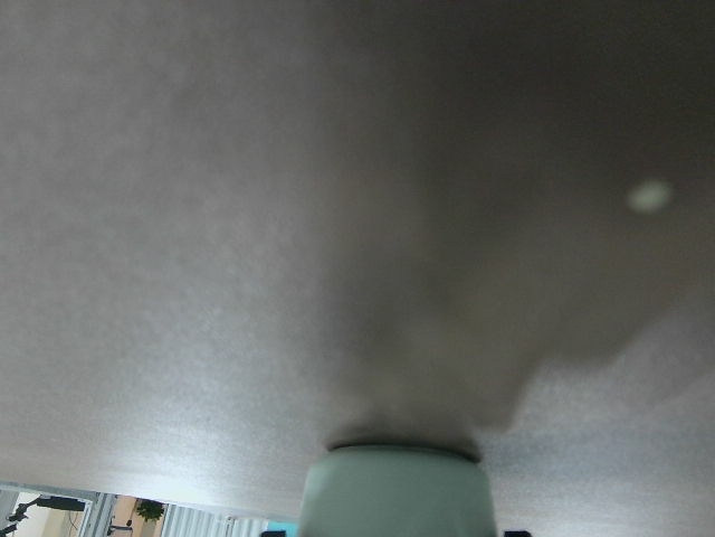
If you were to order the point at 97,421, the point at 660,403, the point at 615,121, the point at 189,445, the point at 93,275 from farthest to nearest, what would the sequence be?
the point at 189,445 → the point at 97,421 → the point at 660,403 → the point at 93,275 → the point at 615,121

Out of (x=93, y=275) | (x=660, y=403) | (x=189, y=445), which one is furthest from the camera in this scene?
(x=189, y=445)

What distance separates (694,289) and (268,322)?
5.1cm

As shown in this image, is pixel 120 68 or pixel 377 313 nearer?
pixel 120 68

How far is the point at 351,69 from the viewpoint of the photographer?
0.03 m

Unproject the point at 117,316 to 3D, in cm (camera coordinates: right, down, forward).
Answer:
(-3.6, 0.7, 7.7)

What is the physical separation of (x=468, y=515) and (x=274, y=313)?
88 millimetres

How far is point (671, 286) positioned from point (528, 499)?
21.0cm

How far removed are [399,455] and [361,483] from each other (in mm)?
13

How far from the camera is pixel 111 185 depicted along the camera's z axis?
0.154 ft

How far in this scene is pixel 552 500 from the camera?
22.8cm

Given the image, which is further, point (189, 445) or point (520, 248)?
point (189, 445)

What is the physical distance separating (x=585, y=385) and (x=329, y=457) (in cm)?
8.5

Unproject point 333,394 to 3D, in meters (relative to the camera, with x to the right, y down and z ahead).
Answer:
(-0.005, 0.025, 0.105)

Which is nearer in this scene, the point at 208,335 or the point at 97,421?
the point at 208,335

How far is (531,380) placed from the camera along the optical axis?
0.08 meters

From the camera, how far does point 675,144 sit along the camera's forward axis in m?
0.04

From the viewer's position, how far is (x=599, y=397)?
0.291 ft

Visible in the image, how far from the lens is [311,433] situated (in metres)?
0.14

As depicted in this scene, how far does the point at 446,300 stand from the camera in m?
0.06

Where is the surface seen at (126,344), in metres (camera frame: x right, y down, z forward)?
(-0.040, 0.012, 0.089)

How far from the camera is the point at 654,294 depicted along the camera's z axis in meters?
0.06
